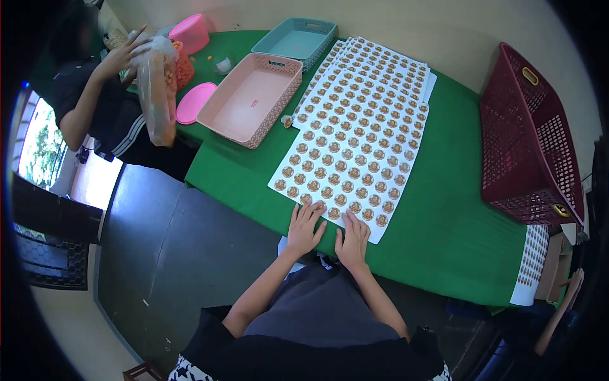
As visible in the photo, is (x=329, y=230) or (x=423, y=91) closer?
(x=329, y=230)

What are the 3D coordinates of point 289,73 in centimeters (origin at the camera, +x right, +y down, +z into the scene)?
(-6.7, -38.2, 59.1)

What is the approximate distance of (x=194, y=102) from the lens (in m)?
0.634

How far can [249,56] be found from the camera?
22.19 inches

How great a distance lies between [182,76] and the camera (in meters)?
0.641

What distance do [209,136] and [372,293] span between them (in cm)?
64.1

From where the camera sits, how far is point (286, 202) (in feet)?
1.634

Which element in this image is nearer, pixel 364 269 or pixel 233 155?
pixel 364 269

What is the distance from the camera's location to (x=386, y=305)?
33.3 centimetres

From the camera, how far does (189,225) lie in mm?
1333

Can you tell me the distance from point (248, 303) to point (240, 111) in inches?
21.39

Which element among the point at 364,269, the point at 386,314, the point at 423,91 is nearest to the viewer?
the point at 386,314

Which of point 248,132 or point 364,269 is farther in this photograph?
point 248,132

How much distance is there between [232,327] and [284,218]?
0.296 m

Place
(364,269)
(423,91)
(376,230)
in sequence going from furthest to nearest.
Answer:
1. (423,91)
2. (376,230)
3. (364,269)

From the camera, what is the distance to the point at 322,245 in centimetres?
45.1

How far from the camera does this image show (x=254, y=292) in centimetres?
34.3

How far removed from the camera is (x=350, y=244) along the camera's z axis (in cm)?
41.6

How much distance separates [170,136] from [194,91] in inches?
9.08

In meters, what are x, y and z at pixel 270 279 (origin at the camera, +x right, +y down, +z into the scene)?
(-0.083, 0.203, 0.374)

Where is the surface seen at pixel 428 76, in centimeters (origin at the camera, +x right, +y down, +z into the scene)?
(46.1, -42.1, 56.5)

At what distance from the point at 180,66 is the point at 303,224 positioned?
849 mm

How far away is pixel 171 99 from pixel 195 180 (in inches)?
13.85
